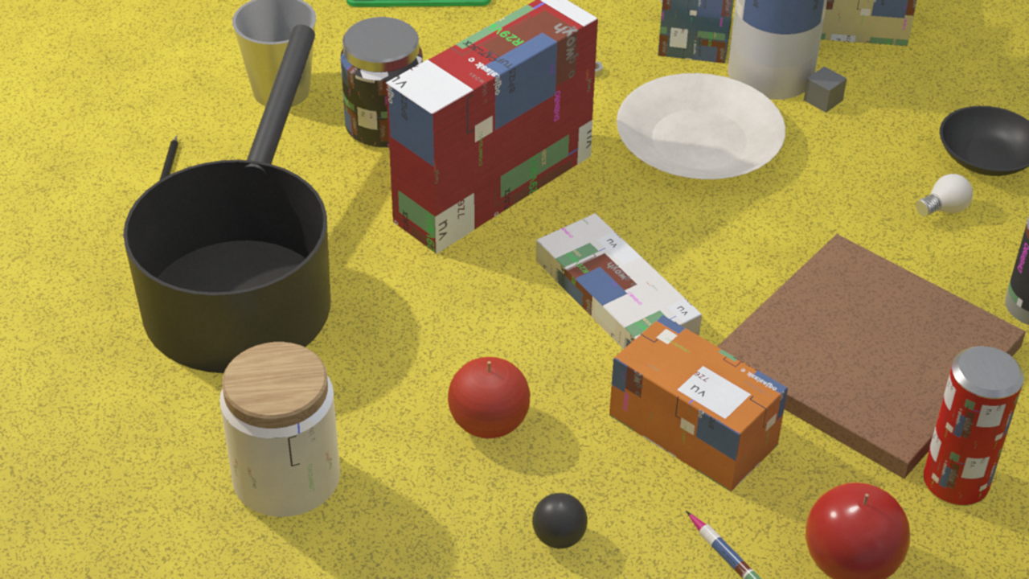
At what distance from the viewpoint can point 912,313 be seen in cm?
151.5

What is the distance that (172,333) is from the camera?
146.2cm

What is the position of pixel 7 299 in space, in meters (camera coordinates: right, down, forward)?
(-0.445, 0.009, 1.542)

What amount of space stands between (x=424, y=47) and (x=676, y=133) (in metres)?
0.29

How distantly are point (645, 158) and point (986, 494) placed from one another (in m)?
0.47

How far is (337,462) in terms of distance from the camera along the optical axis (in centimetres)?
137.6

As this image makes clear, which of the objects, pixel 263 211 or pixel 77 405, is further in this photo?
pixel 263 211

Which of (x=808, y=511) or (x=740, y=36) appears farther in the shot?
(x=740, y=36)

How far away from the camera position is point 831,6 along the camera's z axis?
1.80 meters

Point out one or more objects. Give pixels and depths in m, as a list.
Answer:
- cup (270, 42): 1.753 m
- bowl (986, 140): 1.712 m

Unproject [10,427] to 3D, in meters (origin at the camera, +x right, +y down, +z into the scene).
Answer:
(-0.413, 0.113, 1.435)

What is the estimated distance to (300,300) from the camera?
1.46 m

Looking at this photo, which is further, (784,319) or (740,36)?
(740,36)

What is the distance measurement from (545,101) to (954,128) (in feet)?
1.37

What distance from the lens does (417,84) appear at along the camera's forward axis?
4.943 feet

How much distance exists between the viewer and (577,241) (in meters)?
1.57

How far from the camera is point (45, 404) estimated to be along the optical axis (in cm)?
145.4

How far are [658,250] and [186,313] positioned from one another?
1.429 ft
